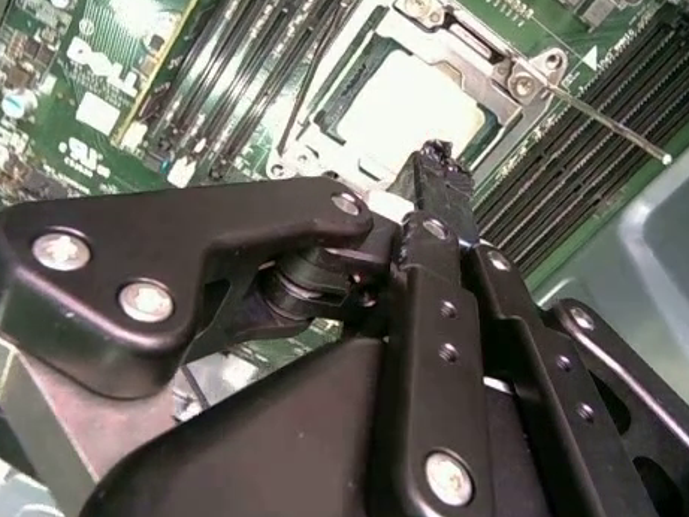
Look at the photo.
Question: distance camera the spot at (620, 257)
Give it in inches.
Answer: about 8.6 inches

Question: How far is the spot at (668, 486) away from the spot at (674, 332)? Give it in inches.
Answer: about 3.9 inches

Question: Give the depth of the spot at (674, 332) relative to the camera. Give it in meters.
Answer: about 0.179 meters

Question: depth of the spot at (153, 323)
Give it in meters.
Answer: about 0.070 meters

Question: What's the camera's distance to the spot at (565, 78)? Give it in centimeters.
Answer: about 20.1 centimeters

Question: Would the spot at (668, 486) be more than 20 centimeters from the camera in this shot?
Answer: no

